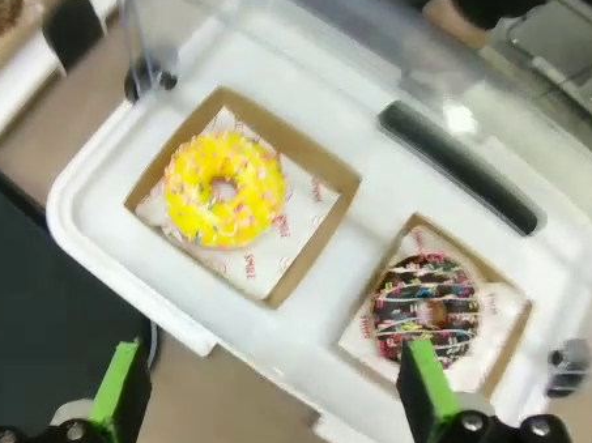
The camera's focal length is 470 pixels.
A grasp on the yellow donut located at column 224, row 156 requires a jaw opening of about 9 centimetres.
